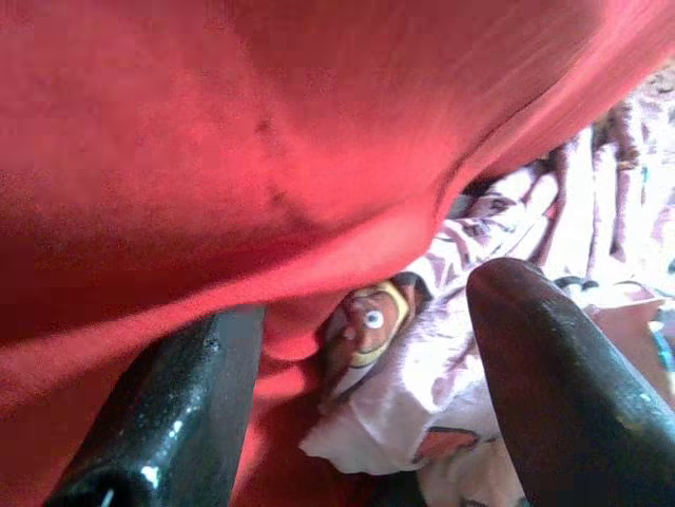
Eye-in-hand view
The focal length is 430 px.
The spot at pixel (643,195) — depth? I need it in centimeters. 56.1
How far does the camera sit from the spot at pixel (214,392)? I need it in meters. 0.064
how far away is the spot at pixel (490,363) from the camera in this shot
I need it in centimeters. 9.3
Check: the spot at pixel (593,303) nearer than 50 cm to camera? Yes.
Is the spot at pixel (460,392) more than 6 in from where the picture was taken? Yes.
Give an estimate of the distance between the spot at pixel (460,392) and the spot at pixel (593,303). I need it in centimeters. 12.9
